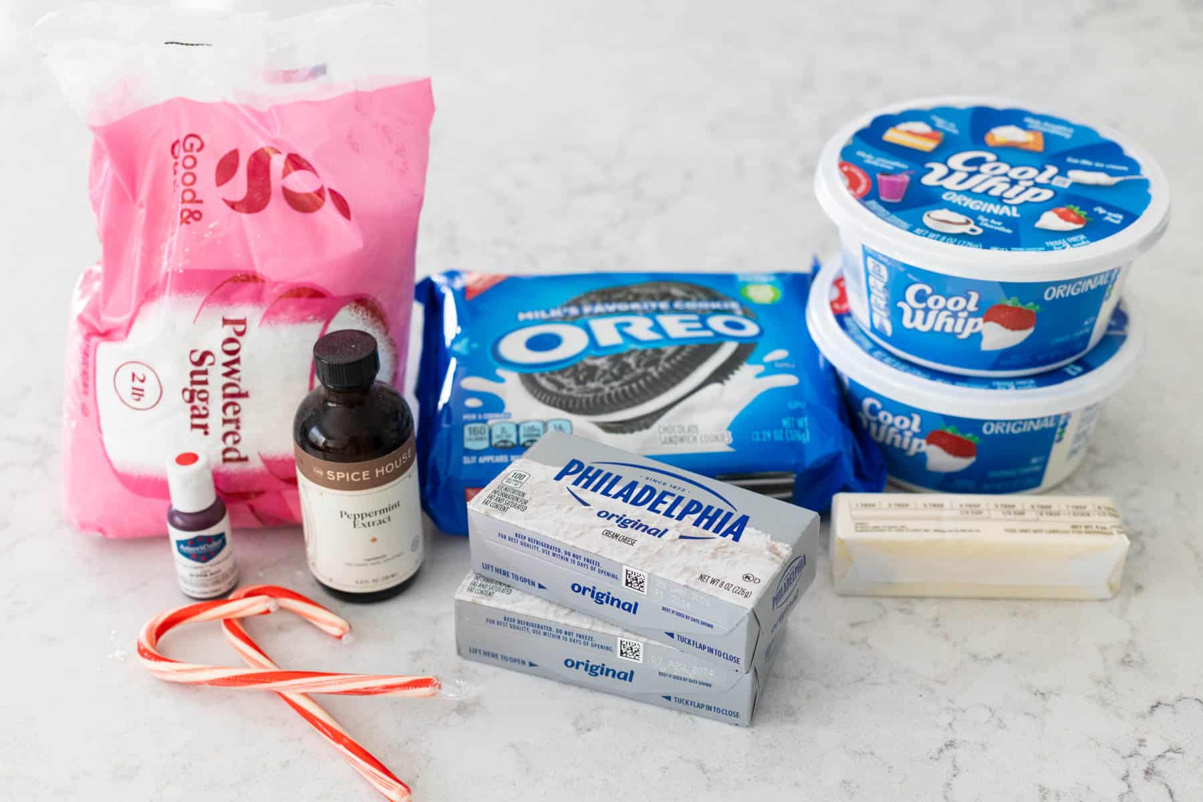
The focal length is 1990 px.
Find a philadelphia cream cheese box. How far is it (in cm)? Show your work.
Location: (646, 547)
Endpoints: (473, 499), (805, 588)
Size in pixels = √((805 − 473)² + (588 − 499)²) = 344 px
True size ≈ 12.9 cm
Depth = focal length × true size / size in pixels = 1990 × 12.9 / 344 = 74.6 cm
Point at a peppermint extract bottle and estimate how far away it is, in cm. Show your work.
Location: (357, 474)
Endpoints: (345, 329), (369, 599)
Size in pixels = √((369 − 345)² + (599 − 329)²) = 271 px
True size ≈ 10.4 cm
Depth = focal length × true size / size in pixels = 1990 × 10.4 / 271 = 76.4 cm
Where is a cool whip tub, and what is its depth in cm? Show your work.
Location: (988, 230)
Endpoints: (822, 206), (1149, 246)
Size in pixels = √((1149 − 822)² + (246 − 206)²) = 329 px
True size ≈ 13.7 cm
Depth = focal length × true size / size in pixels = 1990 × 13.7 / 329 = 82.9 cm
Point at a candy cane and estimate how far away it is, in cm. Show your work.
Location: (266, 675)
Endpoints: (144, 631), (437, 682)
Size in pixels = √((437 − 144)² + (682 − 631)²) = 297 px
True size ≈ 11.4 cm
Depth = focal length × true size / size in pixels = 1990 × 11.4 / 297 = 76.4 cm
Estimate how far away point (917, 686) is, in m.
0.774
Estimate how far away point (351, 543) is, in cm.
78.3
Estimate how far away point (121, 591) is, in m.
0.813
